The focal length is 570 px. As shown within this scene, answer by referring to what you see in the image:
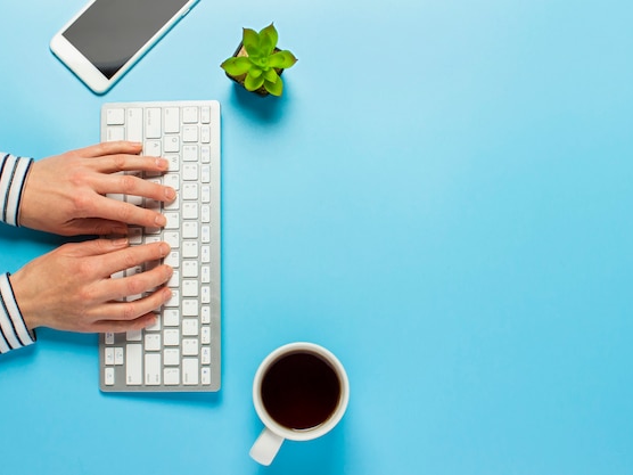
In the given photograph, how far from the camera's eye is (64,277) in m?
0.70

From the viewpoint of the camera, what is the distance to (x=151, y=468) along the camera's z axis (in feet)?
2.45

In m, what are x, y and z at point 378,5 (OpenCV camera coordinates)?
(0.08, -0.31, 0.78)

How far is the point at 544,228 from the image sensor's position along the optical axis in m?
0.79

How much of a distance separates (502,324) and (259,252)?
0.34m

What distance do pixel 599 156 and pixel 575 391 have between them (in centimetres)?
32

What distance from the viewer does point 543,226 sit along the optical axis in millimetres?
786

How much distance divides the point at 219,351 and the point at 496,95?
50 centimetres

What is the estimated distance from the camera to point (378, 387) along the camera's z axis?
760 mm

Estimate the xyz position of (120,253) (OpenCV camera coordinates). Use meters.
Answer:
(-0.24, 0.02, 0.71)

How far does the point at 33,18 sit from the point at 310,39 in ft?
1.22

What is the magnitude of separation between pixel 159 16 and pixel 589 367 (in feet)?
2.44

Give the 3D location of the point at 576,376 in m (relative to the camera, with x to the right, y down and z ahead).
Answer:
(0.35, 0.19, 0.78)

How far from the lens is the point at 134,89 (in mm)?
762

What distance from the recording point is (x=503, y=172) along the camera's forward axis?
784 millimetres

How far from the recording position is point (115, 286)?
70 cm

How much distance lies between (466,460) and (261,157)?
0.49 metres

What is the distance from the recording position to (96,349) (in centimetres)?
75
